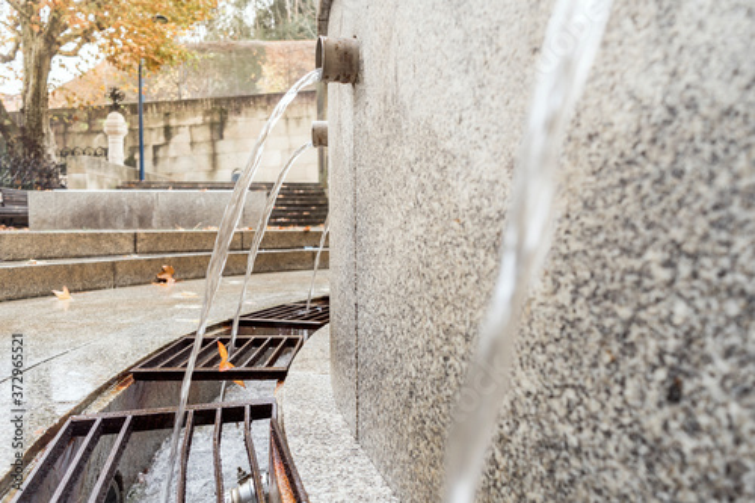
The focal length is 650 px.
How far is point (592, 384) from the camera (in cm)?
84.7
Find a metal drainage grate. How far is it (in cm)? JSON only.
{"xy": [209, 358], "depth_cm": 155.9}
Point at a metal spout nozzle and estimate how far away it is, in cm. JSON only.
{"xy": [337, 59], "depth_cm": 114.9}
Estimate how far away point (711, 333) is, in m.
0.806
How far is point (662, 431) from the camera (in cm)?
82.2
